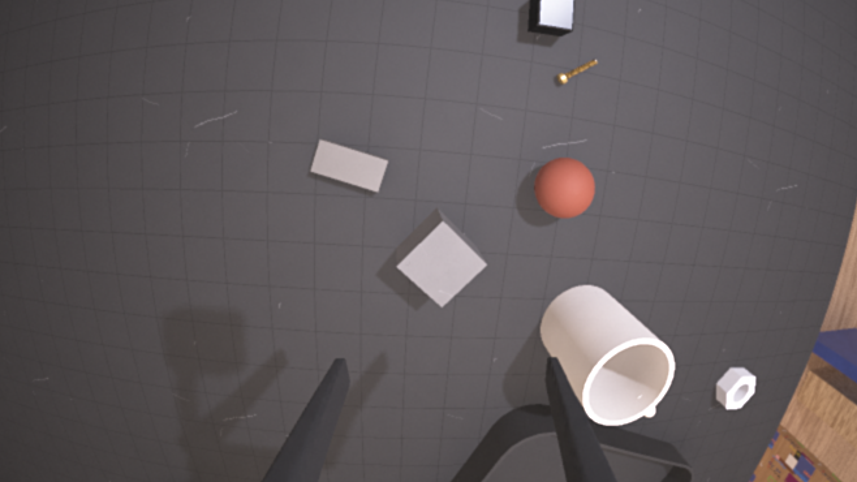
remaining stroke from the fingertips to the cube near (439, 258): 11.8 cm
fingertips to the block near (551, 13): 21.8 cm
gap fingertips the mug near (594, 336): 14.4 cm
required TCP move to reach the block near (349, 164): 6.6 cm left, 4.3 cm up, 14.2 cm forward
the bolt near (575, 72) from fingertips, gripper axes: 7.9 cm right, 10.0 cm up, 17.7 cm forward
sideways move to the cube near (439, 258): 1.0 cm left
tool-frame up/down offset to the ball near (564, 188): 2.9 cm up
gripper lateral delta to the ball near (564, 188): 6.6 cm right
